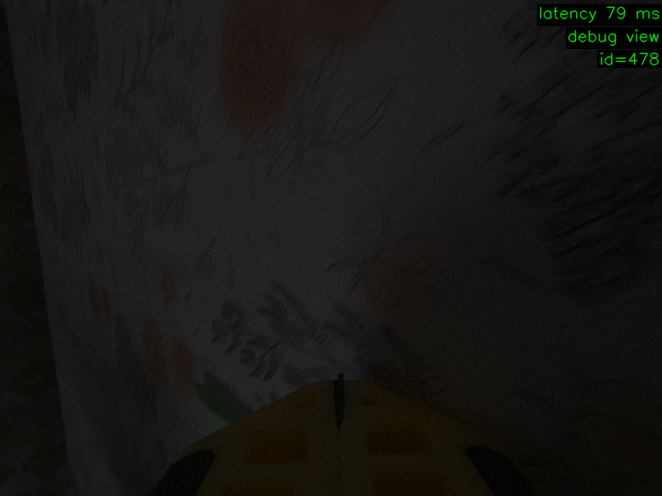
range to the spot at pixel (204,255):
0.16 metres
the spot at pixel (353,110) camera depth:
0.09 metres
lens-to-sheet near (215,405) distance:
0.17 metres
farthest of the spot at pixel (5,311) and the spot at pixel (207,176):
the spot at pixel (5,311)
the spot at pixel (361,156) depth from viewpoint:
0.09 metres
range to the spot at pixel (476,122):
0.07 metres
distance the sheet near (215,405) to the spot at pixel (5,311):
0.64 metres
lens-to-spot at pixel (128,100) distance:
0.20 metres
